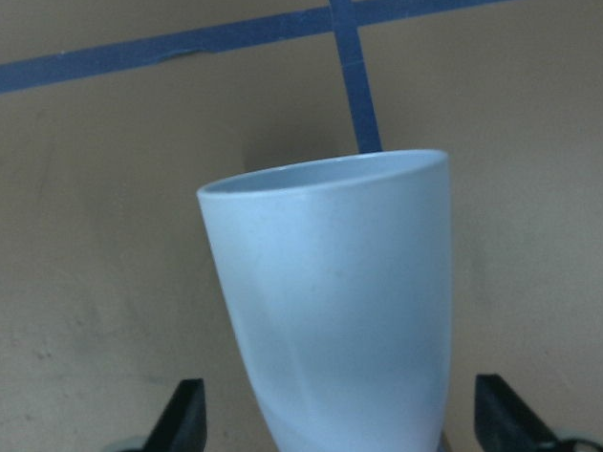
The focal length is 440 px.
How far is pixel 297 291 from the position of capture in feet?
0.36

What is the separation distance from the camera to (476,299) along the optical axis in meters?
0.20

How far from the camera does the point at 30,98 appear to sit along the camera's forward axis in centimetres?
16.0

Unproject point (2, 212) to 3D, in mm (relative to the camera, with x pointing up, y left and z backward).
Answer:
(5, 110, -163)

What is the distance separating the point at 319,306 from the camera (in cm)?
11.1

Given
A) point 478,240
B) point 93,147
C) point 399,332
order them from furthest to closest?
point 478,240
point 93,147
point 399,332

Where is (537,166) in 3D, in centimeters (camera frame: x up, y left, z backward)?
(2.6, -10.5, -19.5)

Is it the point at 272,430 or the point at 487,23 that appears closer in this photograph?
the point at 272,430

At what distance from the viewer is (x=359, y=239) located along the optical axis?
10.6cm

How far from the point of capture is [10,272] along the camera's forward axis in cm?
16.5

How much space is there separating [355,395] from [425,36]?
143mm

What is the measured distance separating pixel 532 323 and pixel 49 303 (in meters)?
0.21

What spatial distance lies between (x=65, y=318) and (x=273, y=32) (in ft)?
0.45

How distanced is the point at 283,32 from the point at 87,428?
0.573 feet

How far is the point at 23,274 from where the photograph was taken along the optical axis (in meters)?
0.17

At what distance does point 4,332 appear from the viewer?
16.7 cm

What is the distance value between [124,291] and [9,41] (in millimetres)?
99

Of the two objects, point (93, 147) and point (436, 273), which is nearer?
point (436, 273)

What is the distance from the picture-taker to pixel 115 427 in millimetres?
178

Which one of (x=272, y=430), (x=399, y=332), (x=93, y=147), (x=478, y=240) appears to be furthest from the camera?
(x=478, y=240)

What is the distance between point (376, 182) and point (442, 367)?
91mm

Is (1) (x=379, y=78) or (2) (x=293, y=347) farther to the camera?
(1) (x=379, y=78)

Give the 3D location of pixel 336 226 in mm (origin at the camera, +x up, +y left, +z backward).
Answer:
(0, -8, -105)
